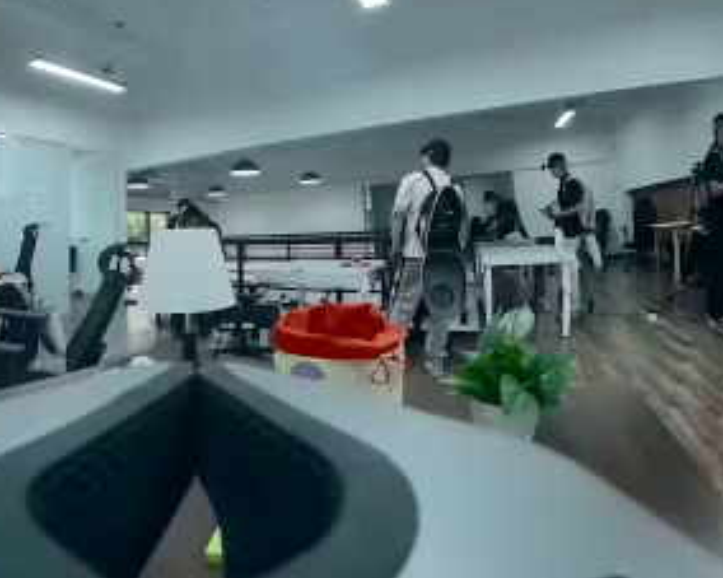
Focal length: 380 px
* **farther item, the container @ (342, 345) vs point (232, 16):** point (232, 16)
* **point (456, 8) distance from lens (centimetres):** 341
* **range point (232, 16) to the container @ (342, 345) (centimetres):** 445
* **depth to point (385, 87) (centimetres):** 382
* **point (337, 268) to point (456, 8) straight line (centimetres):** 286
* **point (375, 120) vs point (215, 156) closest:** point (375, 120)
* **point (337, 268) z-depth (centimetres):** 346
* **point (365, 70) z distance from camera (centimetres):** 382
